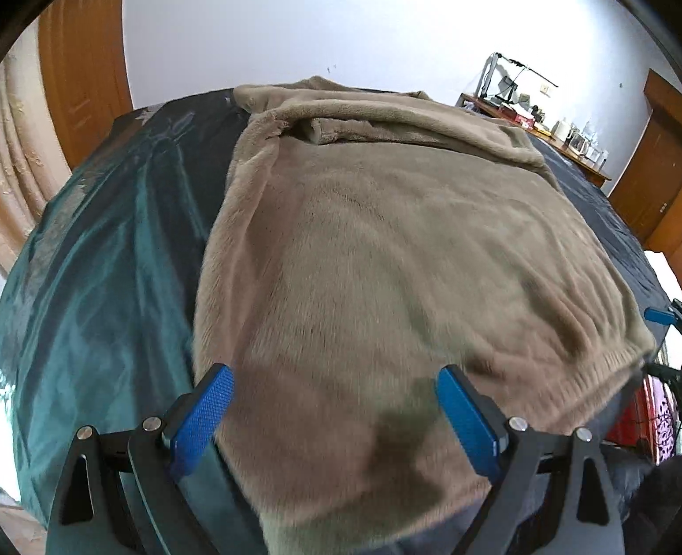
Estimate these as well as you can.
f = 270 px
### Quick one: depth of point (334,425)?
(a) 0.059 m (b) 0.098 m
b

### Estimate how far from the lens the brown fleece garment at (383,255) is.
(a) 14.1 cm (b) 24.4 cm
a

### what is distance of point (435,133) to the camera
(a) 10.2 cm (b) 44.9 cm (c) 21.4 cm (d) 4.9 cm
c

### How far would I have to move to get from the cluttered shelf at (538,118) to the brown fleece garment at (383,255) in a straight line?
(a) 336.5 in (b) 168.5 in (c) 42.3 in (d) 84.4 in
d

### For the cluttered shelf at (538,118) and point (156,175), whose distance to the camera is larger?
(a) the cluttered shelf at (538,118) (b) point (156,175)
a

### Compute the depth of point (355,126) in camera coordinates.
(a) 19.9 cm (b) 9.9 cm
a

